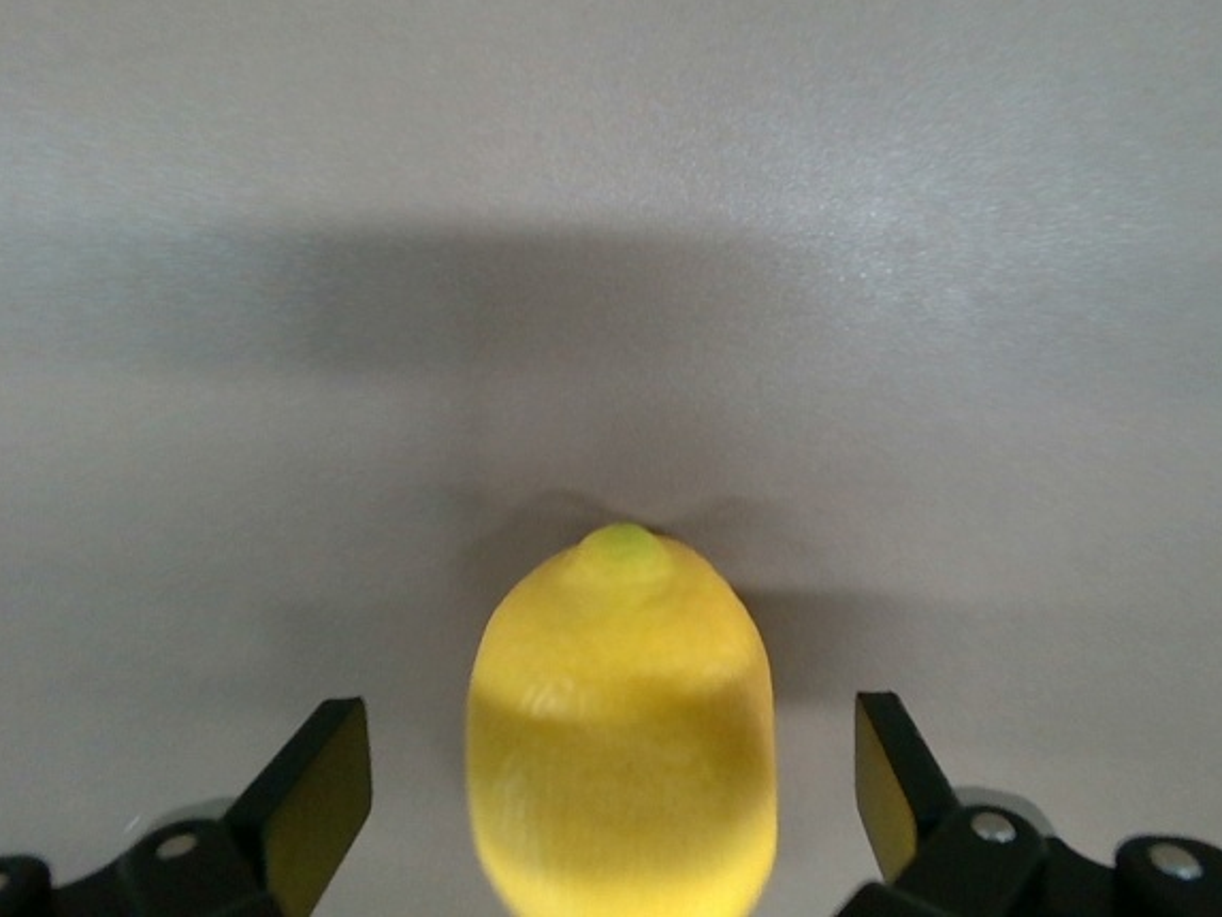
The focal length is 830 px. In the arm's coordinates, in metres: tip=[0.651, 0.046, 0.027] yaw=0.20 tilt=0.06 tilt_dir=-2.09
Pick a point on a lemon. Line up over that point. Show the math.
Lemon: pixel (623, 726)
Where the gripper would land: (612, 708)
Error right in the image ≈ 0.005 m
Error up in the image ≈ 0.010 m, ignoring height (the point only appears below the landing spot because of the viewpoint)
Image right, in the arm's axes = (cos(yaw), sin(yaw)) = (cos(0.20), sin(0.20)) = (0.980, 0.199)
Image up, in the arm's axes = (-sin(yaw), cos(yaw)) = (-0.199, 0.980)
Move = error right * image right + error up * image up = 0.005 * (0.980, 0.199) + 0.010 * (-0.199, 0.980) = (0.003, 0.011) m
Target = tip + move = (0.651, 0.046) + (0.003, 0.011) = (0.654, 0.057) m
Distance to move = sqrt(0.003^2 + 0.011^2) = 0.011 m
Lined up already (within 0.02 m)? 0.011 < 0.02, so yes
